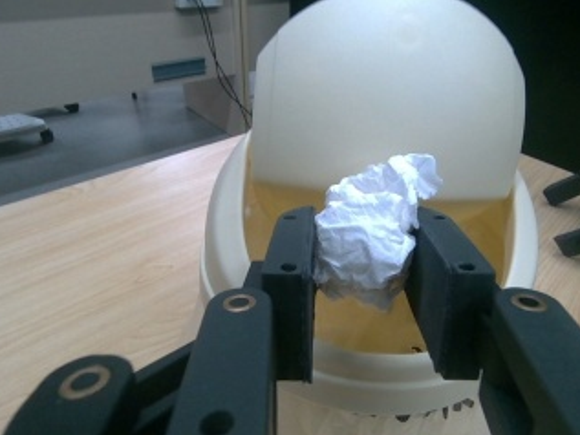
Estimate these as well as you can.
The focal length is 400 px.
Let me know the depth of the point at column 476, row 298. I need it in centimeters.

~7.1 cm.

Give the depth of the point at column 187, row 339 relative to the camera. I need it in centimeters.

~29.3 cm.

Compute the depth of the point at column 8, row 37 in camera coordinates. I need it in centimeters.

~120.6 cm.

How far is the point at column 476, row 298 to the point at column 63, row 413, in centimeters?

~6.6 cm.

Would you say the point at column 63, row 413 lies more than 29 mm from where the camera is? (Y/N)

Y.

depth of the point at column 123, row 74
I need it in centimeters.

~143.3 cm.

